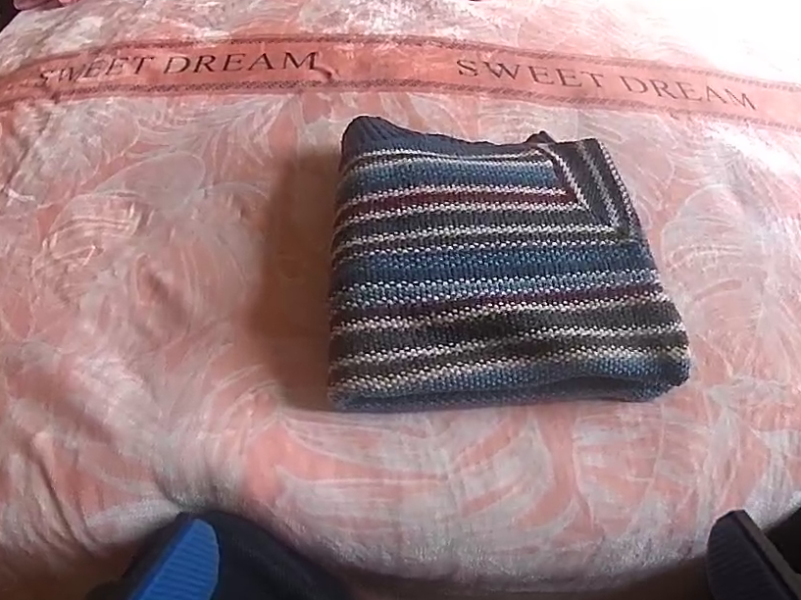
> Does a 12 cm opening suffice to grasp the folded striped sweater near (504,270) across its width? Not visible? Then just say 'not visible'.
No
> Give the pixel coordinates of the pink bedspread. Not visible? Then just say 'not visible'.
(66,259)
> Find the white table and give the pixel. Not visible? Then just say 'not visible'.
not visible
